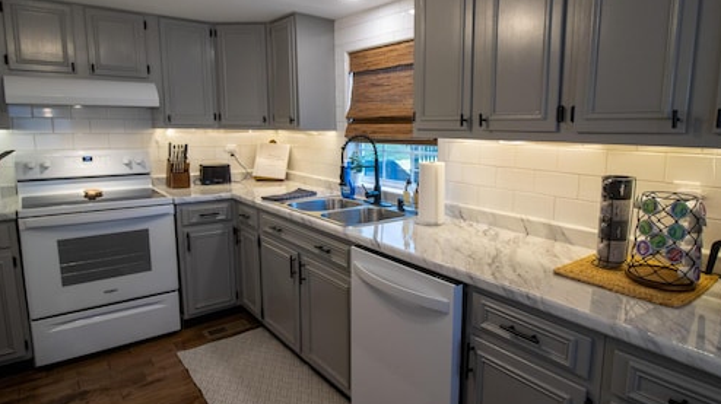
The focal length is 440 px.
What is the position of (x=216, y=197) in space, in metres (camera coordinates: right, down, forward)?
(-1.00, -0.03, 3.21)

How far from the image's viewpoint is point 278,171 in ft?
12.7

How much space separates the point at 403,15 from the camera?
2.68 m

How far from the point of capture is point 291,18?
10.5 ft

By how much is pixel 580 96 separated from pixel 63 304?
3.03 m

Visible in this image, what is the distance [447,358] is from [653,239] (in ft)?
2.64

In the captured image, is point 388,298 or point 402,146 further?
point 402,146

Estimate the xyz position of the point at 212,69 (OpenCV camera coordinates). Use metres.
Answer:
(-1.16, -1.05, 3.59)

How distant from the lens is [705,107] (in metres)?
1.18

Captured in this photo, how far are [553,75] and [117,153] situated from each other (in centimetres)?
307

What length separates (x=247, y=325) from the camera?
327cm

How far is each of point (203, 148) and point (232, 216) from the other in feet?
3.15

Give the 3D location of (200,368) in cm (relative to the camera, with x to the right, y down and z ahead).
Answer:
(-95, 100, 275)

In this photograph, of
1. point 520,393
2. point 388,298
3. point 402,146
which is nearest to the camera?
point 520,393

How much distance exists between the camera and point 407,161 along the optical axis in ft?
9.39

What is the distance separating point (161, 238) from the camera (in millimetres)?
3060

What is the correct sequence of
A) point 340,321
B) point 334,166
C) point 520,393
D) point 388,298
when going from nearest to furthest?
point 520,393 < point 388,298 < point 340,321 < point 334,166

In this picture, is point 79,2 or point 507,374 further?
point 79,2

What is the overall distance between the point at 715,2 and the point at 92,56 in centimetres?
347

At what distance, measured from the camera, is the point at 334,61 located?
3.34 m

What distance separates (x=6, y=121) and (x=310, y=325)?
2.33 metres

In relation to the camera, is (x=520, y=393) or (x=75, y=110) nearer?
(x=520, y=393)

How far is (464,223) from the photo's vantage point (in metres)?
2.25
